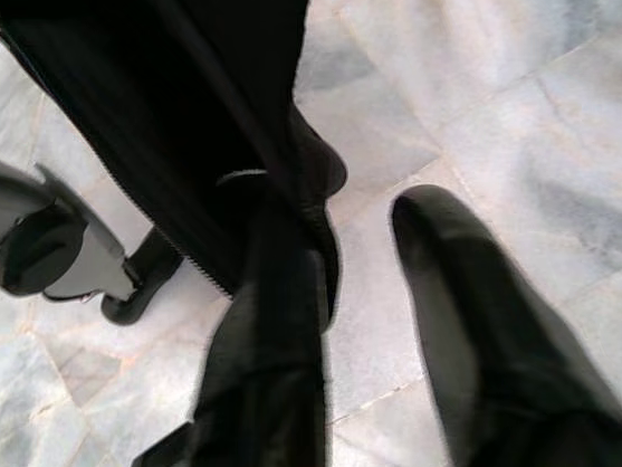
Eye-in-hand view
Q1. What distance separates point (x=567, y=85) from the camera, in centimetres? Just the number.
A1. 68.1

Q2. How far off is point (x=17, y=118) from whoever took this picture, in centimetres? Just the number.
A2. 74.0

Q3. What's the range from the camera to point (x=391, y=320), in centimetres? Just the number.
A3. 65.0

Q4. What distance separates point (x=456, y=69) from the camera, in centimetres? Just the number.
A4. 69.5

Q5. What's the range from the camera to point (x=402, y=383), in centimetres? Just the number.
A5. 63.7

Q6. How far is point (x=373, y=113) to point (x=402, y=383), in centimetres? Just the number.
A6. 40.0

